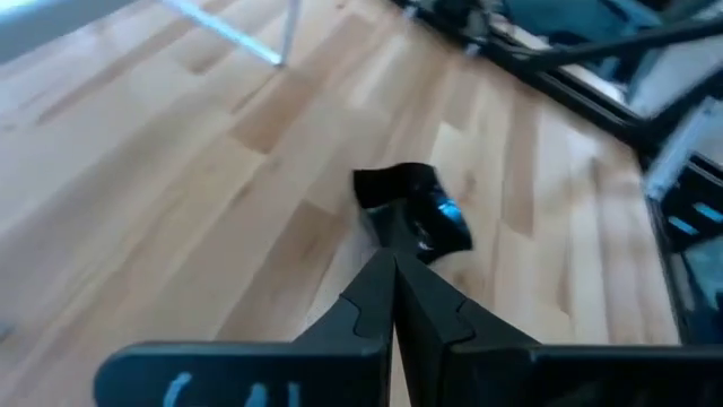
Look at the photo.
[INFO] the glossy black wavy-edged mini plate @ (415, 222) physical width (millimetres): 70
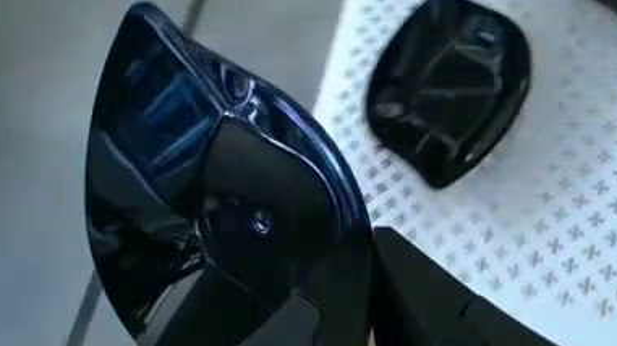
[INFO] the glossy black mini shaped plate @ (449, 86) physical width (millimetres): 92
